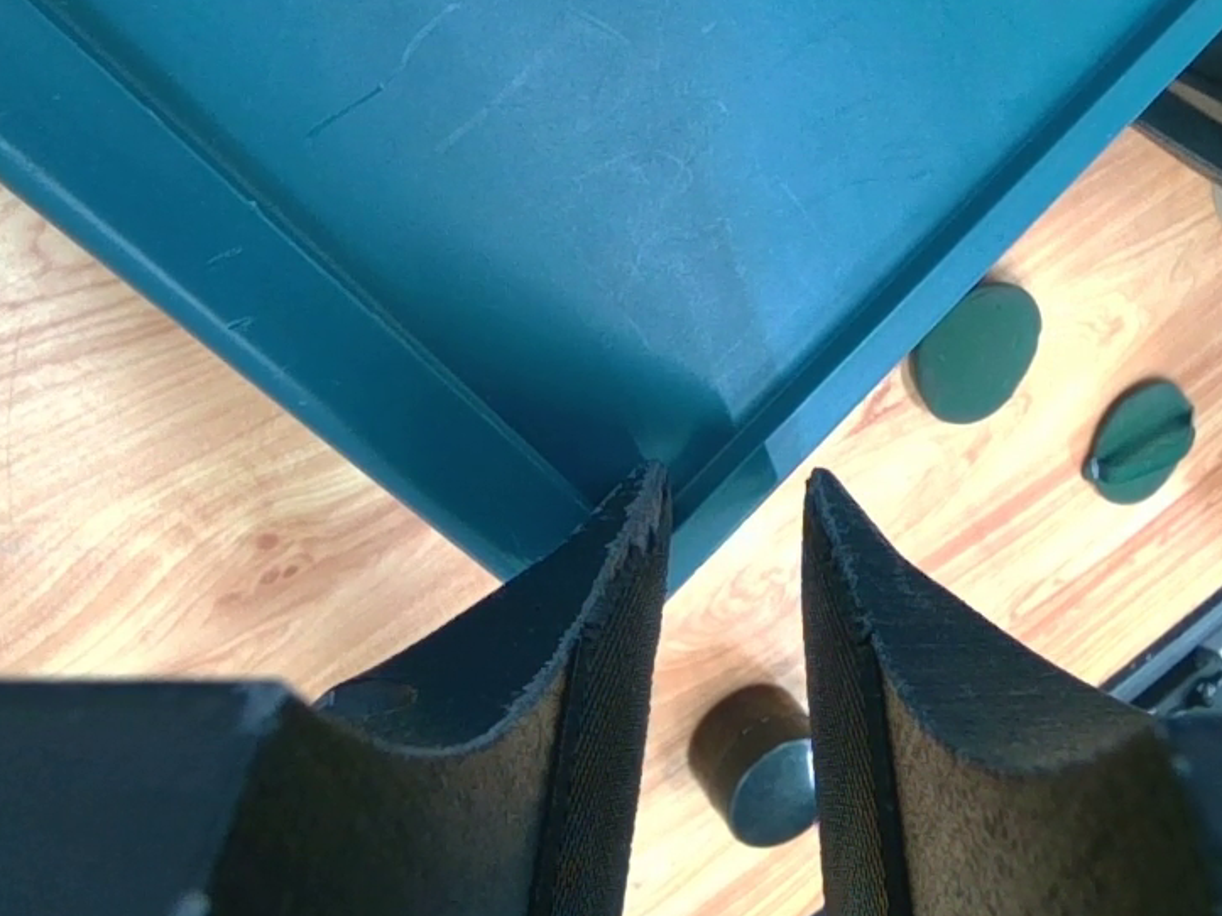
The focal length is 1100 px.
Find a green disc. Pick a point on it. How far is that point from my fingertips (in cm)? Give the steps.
Where the fingertips would meet: at (724, 493), depth ≈ 14.9 cm
Green disc: at (974, 354), depth ≈ 37.8 cm
Ahead = object depth - fingertip depth = 37.8 - 14.9 = 22.9 cm
Right of the fingertips ≈ 8.5 cm
Down from the fingertips ≈ -1.9 cm
Straight-line distance = sqrt(ahead^2 + right^2 + down^2) = sqrt(22.9^2 + 8.5^2 + (-1.9)^2) = 24.5 cm
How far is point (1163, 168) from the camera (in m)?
0.405
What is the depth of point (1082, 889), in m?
0.039
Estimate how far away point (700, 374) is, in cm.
14.6
